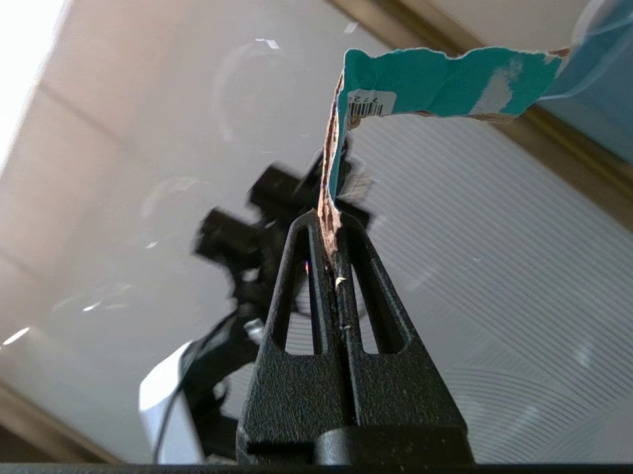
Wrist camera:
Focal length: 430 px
### need distance the surface at (498, 340) to the surface at (79, 148)
A. 84.8 cm
B. 130.0 cm
C. 199.2 cm
A. 84.8 cm

### I want the depth gap: how far behind the surface at (614, 89) is the surface at (528, 21)?
A. 25.2 cm
B. 12.2 cm
B. 12.2 cm

### Could you check if the surface at (448, 30) is closer to the camera than 110 cm?
A. No
B. Yes
B. Yes

### Depth-wise, the surface at (124, 387) or the surface at (79, 148): which comes first?
A. the surface at (124, 387)
B. the surface at (79, 148)
B. the surface at (79, 148)

### In this photo, does the surface at (498, 340) lie less than 200 cm from the point the shot was taken from?
A. Yes
B. No
A. Yes

### I need the actual distance from the surface at (614, 89) to the surface at (124, 387), not the on-screen one.
A. 11.8 cm
B. 102.3 cm
C. 24.3 cm
D. 49.9 cm
B. 102.3 cm

### Give an estimate of the distance between the surface at (509, 178) and the surface at (528, 21).
A. 22.7 cm
B. 36.0 cm
A. 22.7 cm

### Tell me how far into the scene the surface at (509, 178) sits, measured from the camera.
A. 31.8 cm
B. 69.7 cm
B. 69.7 cm

